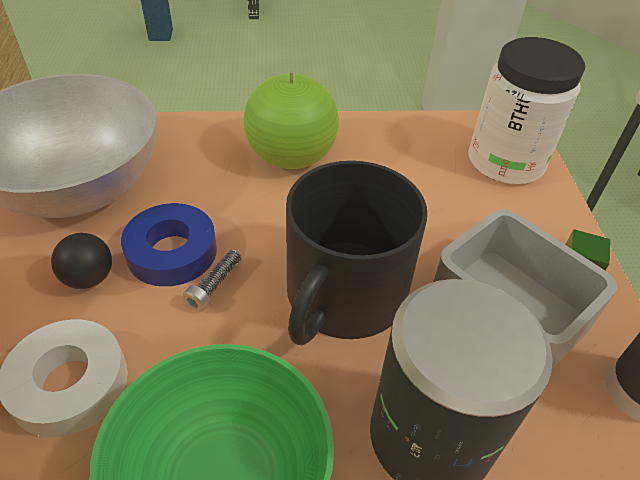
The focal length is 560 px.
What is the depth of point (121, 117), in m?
0.498
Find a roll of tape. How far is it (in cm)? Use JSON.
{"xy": [170, 262], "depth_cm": 40.2}
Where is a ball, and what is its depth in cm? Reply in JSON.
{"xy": [81, 260], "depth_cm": 38.1}
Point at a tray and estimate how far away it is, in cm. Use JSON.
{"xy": [532, 275], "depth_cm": 42.3}
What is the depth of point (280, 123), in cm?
45.1
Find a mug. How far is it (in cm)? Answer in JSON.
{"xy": [351, 226], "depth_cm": 42.8}
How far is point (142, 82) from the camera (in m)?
2.185
